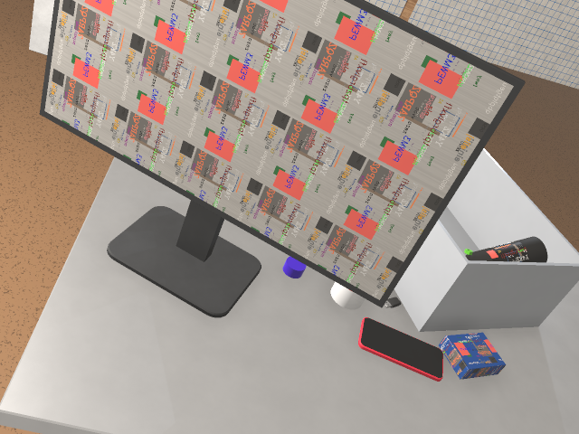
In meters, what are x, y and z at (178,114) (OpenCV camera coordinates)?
(-0.160, -0.148, 0.895)

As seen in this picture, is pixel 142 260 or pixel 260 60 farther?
pixel 142 260

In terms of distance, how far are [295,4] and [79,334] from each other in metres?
0.52

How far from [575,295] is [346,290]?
62.7cm

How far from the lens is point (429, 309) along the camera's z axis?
3.511ft

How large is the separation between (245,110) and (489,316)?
611mm

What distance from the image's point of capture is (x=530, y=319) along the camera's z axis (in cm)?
119.7

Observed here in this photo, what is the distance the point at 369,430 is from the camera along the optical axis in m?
0.89

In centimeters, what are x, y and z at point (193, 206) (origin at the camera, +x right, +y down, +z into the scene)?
(-15.1, -1.6, 97.6)

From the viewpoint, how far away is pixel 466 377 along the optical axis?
3.399 ft

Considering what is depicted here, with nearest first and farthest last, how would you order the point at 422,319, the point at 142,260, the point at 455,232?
the point at 142,260
the point at 422,319
the point at 455,232

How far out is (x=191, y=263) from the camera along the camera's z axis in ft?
3.31

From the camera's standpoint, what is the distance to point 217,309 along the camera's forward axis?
951 millimetres

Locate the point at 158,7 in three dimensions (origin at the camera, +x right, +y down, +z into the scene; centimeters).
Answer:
(-17.4, -27.9, 82.8)

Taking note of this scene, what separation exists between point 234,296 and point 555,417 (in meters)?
0.58

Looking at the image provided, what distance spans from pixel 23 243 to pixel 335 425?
1322mm

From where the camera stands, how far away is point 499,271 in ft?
3.42

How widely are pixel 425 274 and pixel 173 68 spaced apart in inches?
21.65

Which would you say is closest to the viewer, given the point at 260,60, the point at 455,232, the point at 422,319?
the point at 260,60

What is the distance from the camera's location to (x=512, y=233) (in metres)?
1.29

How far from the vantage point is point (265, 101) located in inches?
32.82

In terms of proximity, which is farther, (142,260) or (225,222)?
(225,222)
